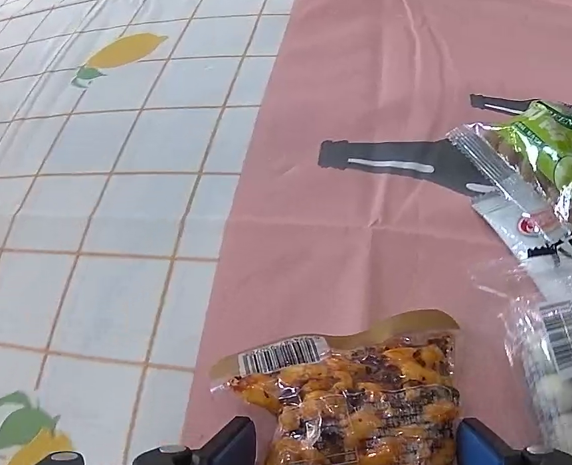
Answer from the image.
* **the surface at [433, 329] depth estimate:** 6.1 inches
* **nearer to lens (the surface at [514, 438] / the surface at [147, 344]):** the surface at [514, 438]
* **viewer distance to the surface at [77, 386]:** 7.1 inches
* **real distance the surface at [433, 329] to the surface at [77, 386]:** 5.5 inches
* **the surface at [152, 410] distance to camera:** 6.8 inches
